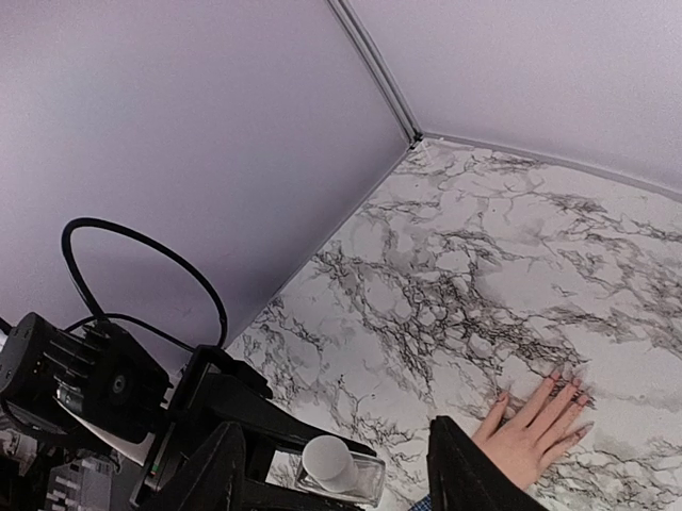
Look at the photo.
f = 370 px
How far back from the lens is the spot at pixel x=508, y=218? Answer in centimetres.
Approx. 51.7 cm
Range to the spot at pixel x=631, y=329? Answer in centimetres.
Approx. 31.8 cm
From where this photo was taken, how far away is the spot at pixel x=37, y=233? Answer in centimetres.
Approx. 47.7 cm
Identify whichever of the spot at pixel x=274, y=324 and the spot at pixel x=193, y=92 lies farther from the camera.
The spot at pixel x=274, y=324
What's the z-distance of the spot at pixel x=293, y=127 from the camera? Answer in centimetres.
Approx. 67.6 cm
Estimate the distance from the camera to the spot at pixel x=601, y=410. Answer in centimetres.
Approx. 29.0 cm
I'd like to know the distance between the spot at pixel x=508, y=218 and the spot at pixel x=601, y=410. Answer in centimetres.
Approx. 31.5 cm
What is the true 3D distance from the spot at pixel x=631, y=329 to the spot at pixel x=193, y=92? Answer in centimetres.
Approx. 72.1 cm
